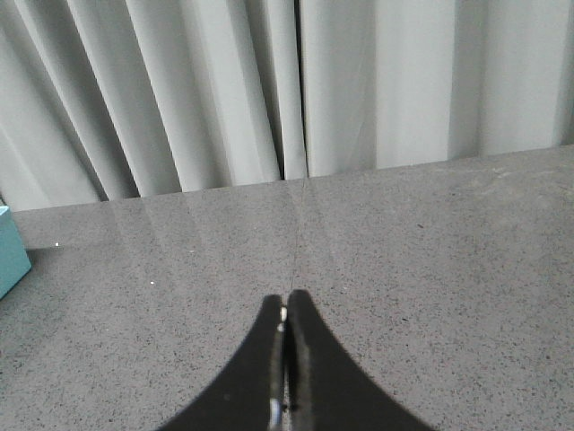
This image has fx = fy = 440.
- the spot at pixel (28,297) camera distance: 0.609 meters
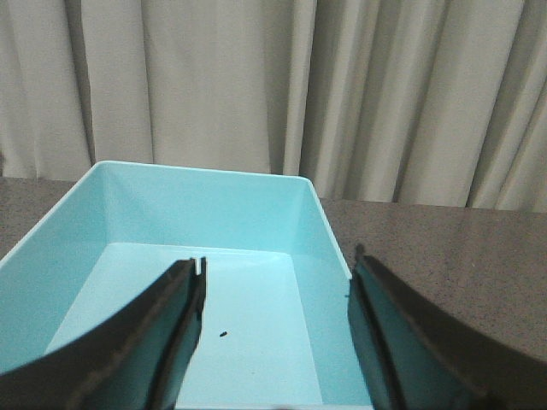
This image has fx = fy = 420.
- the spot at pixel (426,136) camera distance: 0.721 meters
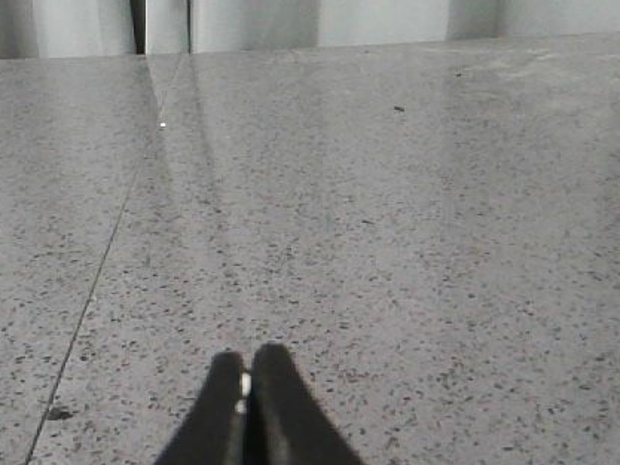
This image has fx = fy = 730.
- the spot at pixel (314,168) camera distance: 0.417 meters
